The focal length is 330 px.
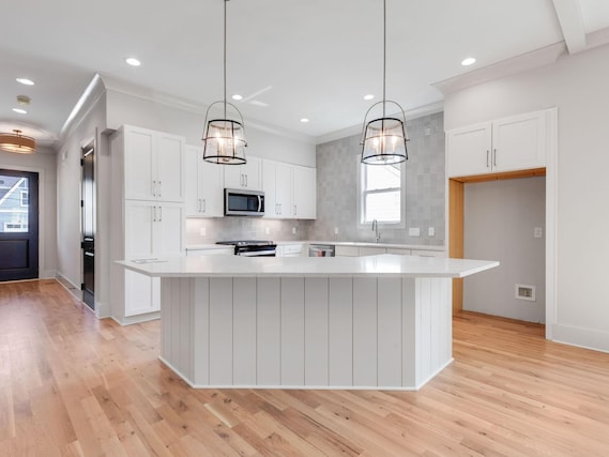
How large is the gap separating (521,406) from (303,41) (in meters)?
3.29

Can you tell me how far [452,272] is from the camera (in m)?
1.91

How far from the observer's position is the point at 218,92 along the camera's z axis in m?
4.16

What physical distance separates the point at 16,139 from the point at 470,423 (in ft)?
23.4

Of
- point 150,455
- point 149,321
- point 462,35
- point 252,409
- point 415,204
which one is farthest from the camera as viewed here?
point 415,204

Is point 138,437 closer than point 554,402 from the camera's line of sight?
Yes

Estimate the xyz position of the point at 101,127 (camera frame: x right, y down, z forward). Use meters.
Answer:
(-2.49, -1.23, 3.97)

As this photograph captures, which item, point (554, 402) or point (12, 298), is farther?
point (12, 298)

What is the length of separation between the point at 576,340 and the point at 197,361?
135 inches

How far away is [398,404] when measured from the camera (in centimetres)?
209

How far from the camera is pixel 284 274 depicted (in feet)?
6.38

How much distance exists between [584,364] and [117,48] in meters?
4.99

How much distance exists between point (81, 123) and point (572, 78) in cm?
614

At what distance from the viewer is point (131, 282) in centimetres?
378

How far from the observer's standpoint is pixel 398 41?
119 inches

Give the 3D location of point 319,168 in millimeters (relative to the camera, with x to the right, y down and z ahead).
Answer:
(286, -1153, 6319)

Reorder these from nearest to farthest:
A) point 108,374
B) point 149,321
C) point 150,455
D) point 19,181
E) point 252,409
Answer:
point 150,455, point 252,409, point 108,374, point 149,321, point 19,181

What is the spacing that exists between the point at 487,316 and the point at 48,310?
5746 millimetres

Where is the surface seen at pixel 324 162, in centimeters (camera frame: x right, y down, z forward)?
(38, -126, 623)

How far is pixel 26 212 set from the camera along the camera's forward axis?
679 centimetres

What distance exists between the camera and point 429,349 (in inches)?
96.5

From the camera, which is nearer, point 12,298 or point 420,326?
point 420,326

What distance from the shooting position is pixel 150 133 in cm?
393
